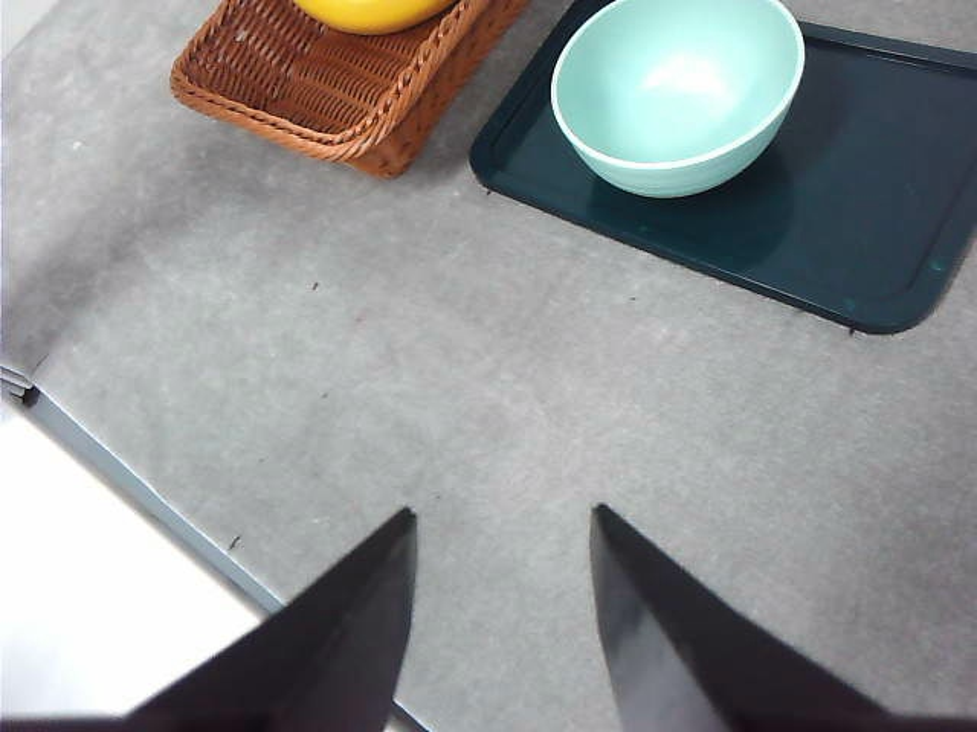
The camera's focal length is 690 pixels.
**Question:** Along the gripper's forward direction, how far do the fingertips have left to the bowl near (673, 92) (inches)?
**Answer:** 12.5 in

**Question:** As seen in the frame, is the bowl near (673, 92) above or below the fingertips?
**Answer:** above

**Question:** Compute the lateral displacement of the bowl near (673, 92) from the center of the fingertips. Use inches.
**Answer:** 3.9 in right

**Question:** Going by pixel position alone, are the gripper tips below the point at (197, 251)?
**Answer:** yes

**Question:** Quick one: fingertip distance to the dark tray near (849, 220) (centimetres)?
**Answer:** 29.2 cm

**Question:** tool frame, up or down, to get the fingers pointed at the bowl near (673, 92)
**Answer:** up

